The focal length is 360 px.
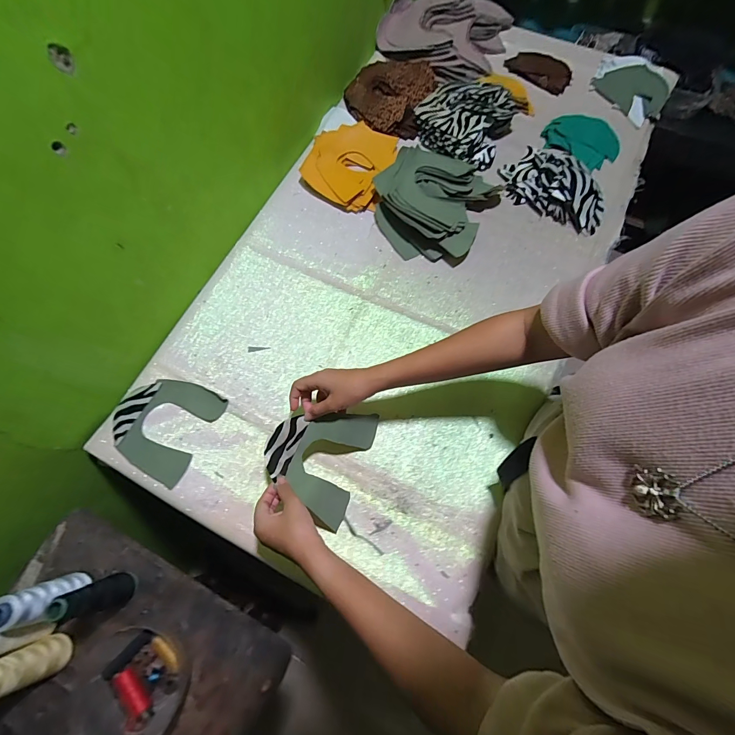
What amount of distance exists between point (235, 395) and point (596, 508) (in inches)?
19.55

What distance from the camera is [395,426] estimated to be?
55.3cm

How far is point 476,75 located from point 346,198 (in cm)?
40.8

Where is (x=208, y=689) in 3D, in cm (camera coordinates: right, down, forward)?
(-20.3, 41.1, 46.0)

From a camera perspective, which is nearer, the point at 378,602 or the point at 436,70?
the point at 378,602

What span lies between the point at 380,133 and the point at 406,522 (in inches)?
27.70

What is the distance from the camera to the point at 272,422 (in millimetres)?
559

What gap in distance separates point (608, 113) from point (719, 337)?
0.79 m

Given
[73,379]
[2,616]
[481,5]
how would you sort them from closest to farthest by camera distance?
[2,616] → [73,379] → [481,5]

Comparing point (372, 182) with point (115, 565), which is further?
point (372, 182)

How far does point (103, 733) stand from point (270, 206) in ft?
2.54

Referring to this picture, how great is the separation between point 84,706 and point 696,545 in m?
0.62

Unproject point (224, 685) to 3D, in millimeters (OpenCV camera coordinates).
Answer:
(-184, 408, 462)

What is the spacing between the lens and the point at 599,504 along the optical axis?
0.815ft

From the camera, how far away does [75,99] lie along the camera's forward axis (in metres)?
0.36

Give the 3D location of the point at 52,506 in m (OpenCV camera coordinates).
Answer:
(-0.504, 0.223, 0.575)

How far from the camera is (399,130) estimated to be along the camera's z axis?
28.04 inches

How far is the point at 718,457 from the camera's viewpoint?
0.612ft

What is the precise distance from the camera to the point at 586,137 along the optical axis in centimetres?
69.5

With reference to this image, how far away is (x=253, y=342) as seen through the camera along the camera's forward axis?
0.61m

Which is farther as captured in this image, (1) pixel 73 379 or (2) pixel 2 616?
(1) pixel 73 379

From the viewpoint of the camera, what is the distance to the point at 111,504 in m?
0.69

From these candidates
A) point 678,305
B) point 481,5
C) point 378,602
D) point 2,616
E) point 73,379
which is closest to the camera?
point 678,305
